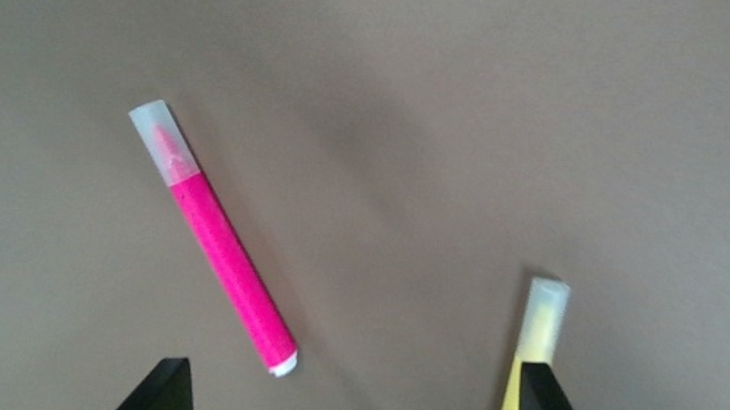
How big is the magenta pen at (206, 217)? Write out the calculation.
Physical span ≈ 13.2 cm
Edges: (144, 104), (290, 371)
Span in the image = √((290 − 144)² + (371 − 104)²) = 304 px
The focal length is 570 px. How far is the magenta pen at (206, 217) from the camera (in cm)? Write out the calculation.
Distance from the camera = focal length × physical span / span in the image = 570 × 13.2 / 304 = 24.8 cm
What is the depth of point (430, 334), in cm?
24.9
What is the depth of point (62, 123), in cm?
25.2
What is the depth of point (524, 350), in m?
0.242
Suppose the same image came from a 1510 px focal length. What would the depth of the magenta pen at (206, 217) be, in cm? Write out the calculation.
Distance from the camera = focal length × physical span / span in the image = 1510 × 13.2 / 304 = 65.6 cm
